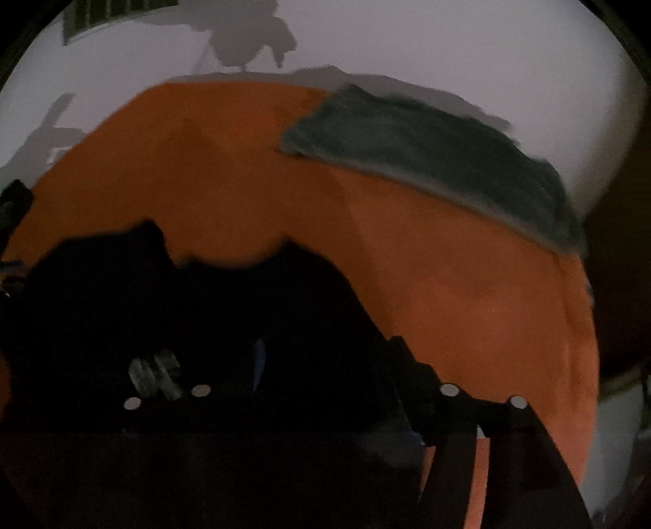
Query: Tell me if the folded grey-green garment at (427, 163) is nearer to the camera than 68 centimetres. Return a boolean.
Result: true
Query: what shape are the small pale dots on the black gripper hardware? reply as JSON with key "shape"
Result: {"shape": "round"}
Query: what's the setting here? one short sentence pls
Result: It's a dimly lit indoor space with a pale wall behind a cloth-covered surface.
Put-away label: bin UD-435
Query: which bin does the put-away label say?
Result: UD-435
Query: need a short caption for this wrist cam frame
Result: Dim fisheye view past a dark gripper
